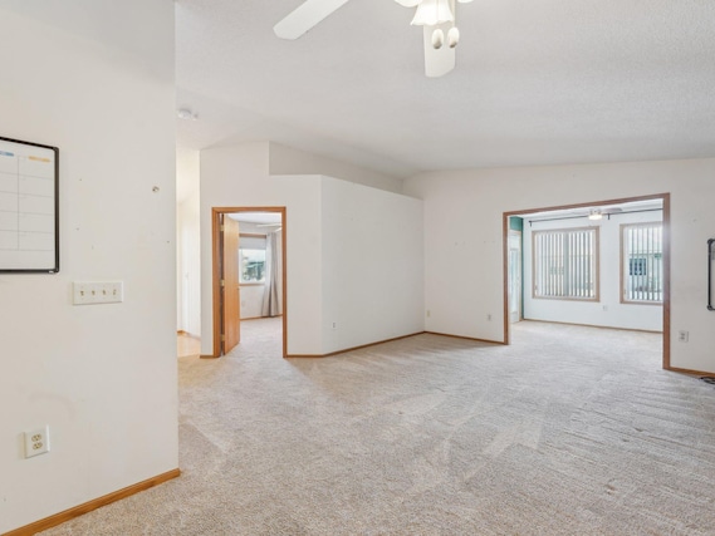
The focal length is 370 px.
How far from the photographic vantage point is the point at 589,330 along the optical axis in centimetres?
708

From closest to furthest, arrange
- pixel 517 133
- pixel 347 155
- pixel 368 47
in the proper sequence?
pixel 368 47, pixel 517 133, pixel 347 155

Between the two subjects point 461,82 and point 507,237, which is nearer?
point 461,82

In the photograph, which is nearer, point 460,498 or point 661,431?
point 460,498

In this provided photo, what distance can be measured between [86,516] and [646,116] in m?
4.69

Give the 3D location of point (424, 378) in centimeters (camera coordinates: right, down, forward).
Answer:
(71, 118, 395)

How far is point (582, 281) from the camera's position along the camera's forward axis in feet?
25.8

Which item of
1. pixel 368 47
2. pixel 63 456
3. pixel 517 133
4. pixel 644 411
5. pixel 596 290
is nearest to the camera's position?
pixel 63 456

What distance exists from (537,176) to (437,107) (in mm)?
2754

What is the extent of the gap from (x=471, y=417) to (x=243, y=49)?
317 cm

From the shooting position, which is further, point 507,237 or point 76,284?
point 507,237

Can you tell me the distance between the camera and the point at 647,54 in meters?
2.26

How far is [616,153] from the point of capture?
430cm

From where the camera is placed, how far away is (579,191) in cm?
499

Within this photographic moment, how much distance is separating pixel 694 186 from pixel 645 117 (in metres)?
1.76

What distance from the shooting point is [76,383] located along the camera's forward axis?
1753mm

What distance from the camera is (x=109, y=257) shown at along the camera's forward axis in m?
1.86

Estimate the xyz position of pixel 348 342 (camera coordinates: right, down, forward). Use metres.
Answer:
(-0.12, 1.04, 5.18)

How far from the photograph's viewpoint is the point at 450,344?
560 cm

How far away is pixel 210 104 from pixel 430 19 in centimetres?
260

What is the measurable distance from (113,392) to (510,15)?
9.46 feet

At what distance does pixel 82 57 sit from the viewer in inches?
69.3

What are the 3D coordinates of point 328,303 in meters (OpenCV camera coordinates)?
(-0.38, 0.47, 4.90)
